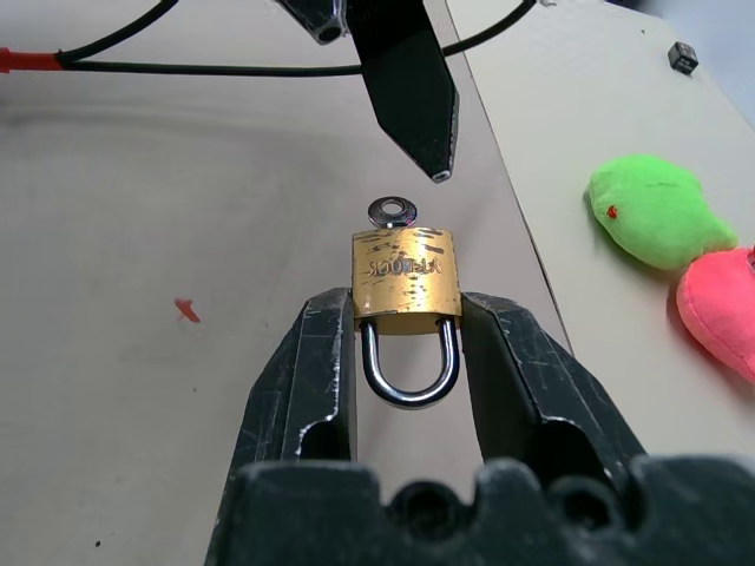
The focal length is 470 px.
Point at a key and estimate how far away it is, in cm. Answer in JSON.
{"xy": [389, 212], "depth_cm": 11.9}
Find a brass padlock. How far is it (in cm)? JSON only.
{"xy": [404, 275], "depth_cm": 10.0}
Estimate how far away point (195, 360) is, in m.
0.205
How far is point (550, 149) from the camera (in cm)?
39.8
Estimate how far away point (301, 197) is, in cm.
27.7
